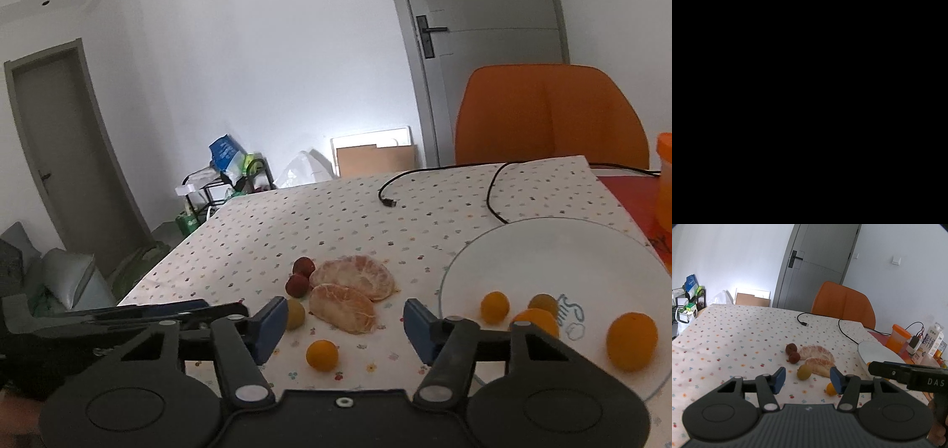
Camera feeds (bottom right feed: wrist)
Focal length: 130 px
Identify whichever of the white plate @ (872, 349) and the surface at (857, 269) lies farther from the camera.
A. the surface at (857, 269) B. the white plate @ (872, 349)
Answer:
A
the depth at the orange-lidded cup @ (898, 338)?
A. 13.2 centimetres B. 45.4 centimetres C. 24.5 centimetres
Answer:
B
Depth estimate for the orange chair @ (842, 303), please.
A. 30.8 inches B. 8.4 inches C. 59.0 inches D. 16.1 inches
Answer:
A
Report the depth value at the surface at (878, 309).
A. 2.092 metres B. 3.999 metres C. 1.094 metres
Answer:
C
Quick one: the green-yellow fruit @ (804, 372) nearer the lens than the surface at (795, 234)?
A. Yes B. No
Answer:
A
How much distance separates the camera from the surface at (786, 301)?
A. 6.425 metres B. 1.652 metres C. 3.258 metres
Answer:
B
